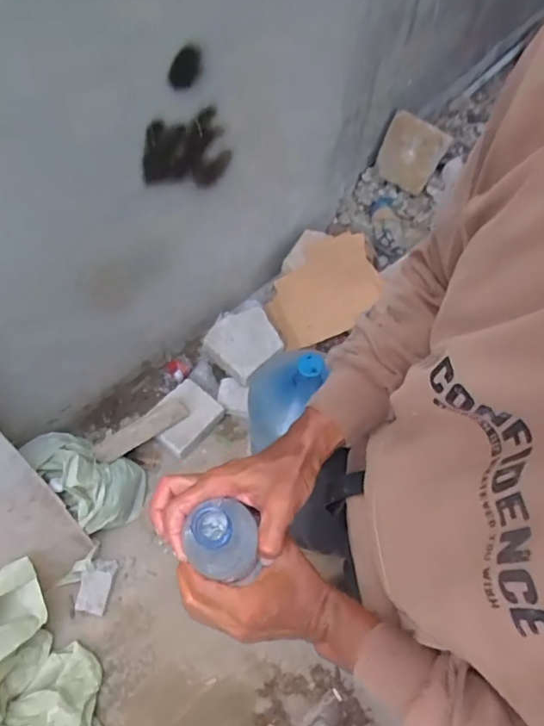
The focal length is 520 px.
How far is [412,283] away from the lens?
49.9cm

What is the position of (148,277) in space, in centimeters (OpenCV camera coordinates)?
(-32.4, -22.0, 133.6)

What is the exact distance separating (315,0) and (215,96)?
1.153 feet

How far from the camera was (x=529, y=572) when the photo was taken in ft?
0.774

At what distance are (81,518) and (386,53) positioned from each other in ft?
4.971

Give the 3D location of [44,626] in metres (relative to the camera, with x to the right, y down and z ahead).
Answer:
(-0.556, 0.643, 1.199)

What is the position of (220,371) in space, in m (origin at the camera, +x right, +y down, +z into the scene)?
(-0.162, 0.028, 1.600)

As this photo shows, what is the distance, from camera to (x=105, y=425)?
1.511 meters

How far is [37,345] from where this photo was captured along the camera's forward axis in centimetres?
119.0

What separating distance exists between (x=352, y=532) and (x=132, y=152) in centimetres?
85.6

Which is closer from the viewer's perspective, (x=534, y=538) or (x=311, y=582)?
(x=534, y=538)

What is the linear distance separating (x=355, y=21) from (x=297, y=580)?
139.2 centimetres

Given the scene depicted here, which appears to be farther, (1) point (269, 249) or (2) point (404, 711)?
(1) point (269, 249)

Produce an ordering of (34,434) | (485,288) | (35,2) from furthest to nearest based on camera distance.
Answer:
(34,434) > (35,2) > (485,288)

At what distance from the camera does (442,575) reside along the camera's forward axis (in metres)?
0.319

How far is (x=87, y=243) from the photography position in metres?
1.121

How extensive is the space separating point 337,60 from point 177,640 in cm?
155.0

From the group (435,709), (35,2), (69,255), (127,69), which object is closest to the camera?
(435,709)

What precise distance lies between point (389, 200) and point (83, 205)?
1.127m

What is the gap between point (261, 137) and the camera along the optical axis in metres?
1.341

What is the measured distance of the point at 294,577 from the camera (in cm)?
45.7

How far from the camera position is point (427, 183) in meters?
1.773

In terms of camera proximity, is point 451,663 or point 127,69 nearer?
point 451,663
